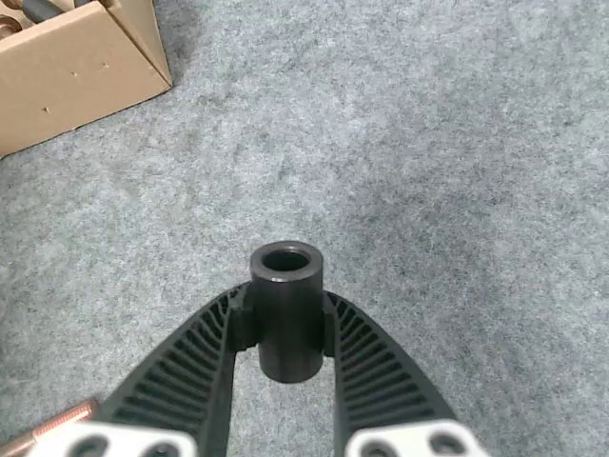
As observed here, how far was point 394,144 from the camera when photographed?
0.231 metres

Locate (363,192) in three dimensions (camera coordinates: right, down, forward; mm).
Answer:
(26, -19, 226)

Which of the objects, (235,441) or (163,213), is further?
(163,213)

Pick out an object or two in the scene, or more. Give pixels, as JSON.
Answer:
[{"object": "black cylindrical sleeve", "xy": [286, 271]}]

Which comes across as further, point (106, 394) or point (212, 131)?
point (212, 131)

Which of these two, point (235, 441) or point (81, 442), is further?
point (235, 441)

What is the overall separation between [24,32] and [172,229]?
4.54 inches

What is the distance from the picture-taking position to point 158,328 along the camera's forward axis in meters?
0.223

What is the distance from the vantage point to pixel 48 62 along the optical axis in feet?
0.696

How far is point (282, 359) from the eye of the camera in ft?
0.409

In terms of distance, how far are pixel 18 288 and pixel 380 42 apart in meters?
0.248

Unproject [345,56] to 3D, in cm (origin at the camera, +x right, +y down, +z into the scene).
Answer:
(1.9, -10.0, 25.0)

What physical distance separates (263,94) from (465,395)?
0.191 metres

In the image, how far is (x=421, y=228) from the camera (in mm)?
216

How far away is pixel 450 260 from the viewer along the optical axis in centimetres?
21.0

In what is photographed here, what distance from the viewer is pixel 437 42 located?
0.244m

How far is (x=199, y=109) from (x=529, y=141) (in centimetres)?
18.4

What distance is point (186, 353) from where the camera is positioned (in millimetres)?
98
